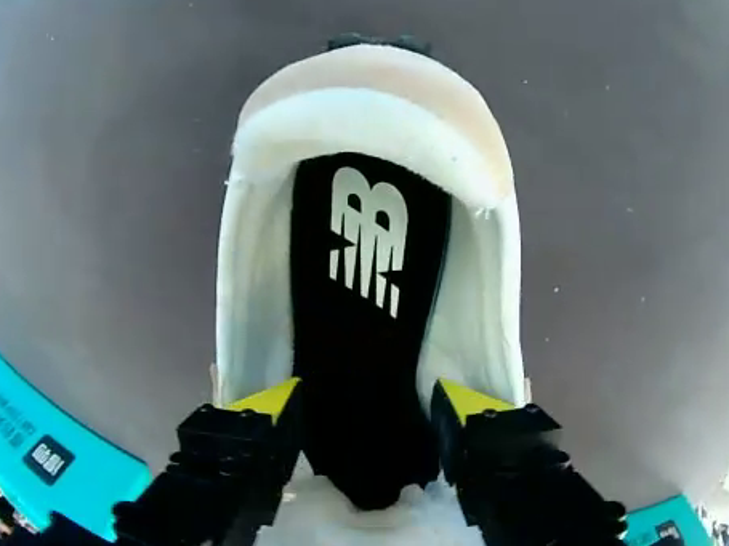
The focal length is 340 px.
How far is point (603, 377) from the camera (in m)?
0.188
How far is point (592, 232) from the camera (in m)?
0.162
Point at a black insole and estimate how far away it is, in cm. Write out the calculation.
Location: (366, 325)
Endpoints: (293, 327), (423, 335)
Apparent span = √((423 - 293)² + (335 - 327)²) = 130 px
Actual span ≈ 5.4 cm
Depth = focal length · actual span / apparent span = 340 · 5.4 / 130 = 14.1 cm
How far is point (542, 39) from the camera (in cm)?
13.6
